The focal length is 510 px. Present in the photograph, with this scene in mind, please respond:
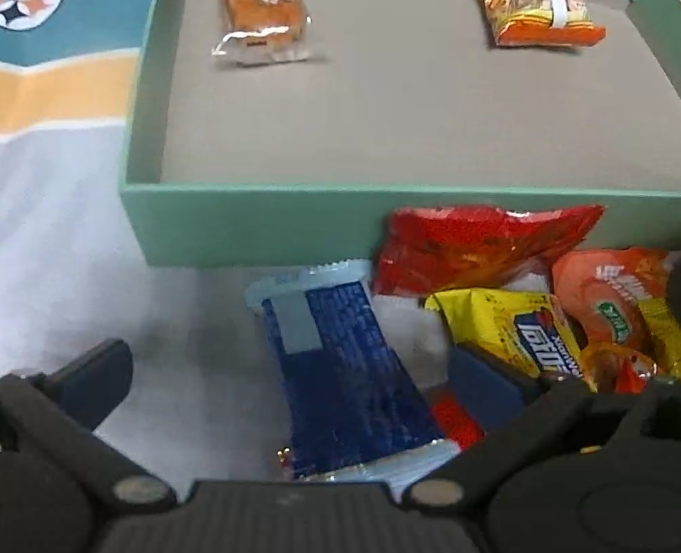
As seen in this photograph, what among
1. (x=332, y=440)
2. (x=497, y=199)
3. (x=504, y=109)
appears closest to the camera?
(x=332, y=440)

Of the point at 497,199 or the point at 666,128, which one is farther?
the point at 666,128

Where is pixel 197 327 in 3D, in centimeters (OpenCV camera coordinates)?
(-5.5, 2.0, 19.0)

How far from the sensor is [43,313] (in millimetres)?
178

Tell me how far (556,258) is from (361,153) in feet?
0.342

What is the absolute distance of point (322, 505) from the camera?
0.199 feet

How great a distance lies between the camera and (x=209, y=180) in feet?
0.709

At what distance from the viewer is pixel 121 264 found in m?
0.193

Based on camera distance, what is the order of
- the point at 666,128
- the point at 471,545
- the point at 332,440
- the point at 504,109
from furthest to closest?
the point at 666,128
the point at 504,109
the point at 332,440
the point at 471,545

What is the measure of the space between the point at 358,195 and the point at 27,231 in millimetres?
144

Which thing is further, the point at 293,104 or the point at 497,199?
the point at 293,104

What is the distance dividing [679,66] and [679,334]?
0.808ft

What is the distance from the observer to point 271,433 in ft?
0.587

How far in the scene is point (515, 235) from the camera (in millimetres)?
175

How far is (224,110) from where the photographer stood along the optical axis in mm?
233

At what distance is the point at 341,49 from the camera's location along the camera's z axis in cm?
26.3

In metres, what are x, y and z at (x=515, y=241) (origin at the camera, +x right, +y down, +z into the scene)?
(0.065, -0.012, 0.177)

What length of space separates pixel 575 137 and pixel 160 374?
0.254 m

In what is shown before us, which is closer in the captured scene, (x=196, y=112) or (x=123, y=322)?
(x=123, y=322)

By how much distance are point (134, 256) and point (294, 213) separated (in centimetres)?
7.5

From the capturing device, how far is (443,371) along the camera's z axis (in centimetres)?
20.0

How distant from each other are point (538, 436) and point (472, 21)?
0.297 meters

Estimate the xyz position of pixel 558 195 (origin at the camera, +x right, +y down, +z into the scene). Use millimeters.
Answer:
(83, -28, 176)
